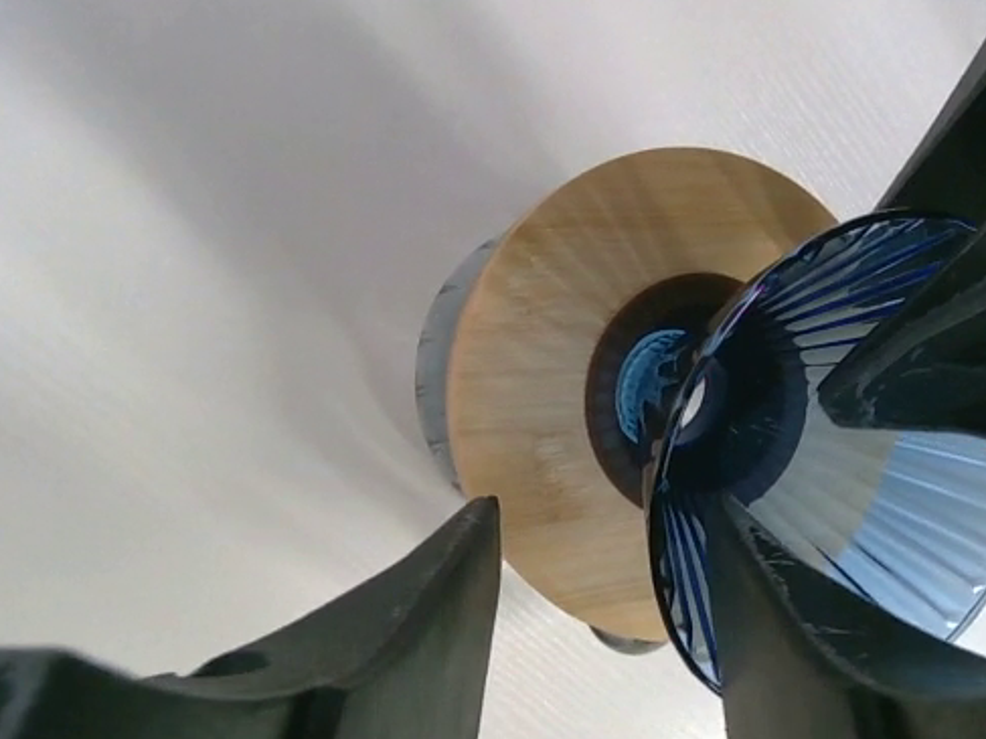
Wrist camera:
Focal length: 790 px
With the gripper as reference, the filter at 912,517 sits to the right.
